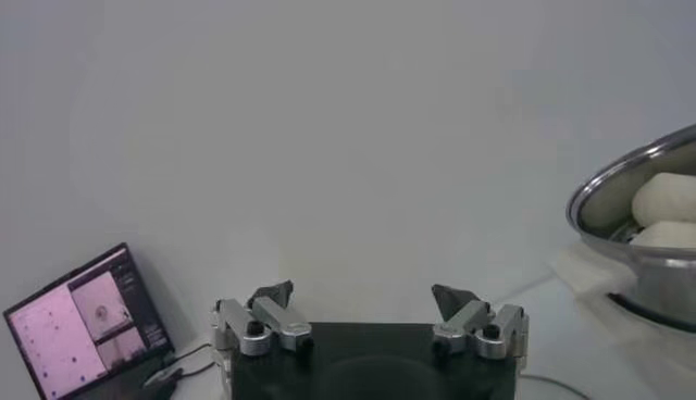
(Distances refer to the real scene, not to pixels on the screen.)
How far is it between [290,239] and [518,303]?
0.44 m

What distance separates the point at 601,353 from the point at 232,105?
0.71 m

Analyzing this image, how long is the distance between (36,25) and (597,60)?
105.8 cm

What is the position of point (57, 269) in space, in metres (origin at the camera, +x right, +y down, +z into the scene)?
(-0.662, 0.153, 0.801)

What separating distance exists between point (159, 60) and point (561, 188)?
794 millimetres

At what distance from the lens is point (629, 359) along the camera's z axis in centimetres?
43.7

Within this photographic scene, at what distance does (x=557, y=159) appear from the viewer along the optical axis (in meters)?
0.63

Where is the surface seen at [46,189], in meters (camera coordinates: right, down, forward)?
(-0.662, -0.026, 0.771)

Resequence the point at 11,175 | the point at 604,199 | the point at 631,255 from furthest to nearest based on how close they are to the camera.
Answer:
the point at 11,175
the point at 604,199
the point at 631,255

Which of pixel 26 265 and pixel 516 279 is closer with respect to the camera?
pixel 516 279

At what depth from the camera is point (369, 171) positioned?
674mm

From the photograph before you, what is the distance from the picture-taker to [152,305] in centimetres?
74.5

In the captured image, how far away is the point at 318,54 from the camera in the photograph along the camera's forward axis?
650 millimetres

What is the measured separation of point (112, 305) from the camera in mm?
750

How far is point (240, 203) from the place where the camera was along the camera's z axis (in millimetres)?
716

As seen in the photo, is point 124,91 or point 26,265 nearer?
point 124,91

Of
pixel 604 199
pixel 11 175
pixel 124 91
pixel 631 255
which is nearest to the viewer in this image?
pixel 631 255

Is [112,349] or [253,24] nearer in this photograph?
[253,24]

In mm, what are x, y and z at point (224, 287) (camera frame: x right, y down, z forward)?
(-264, 181, 752)

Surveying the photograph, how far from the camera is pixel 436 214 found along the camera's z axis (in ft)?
2.20

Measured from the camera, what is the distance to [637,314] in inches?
12.41

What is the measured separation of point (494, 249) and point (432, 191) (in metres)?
0.16

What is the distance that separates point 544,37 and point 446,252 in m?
0.41
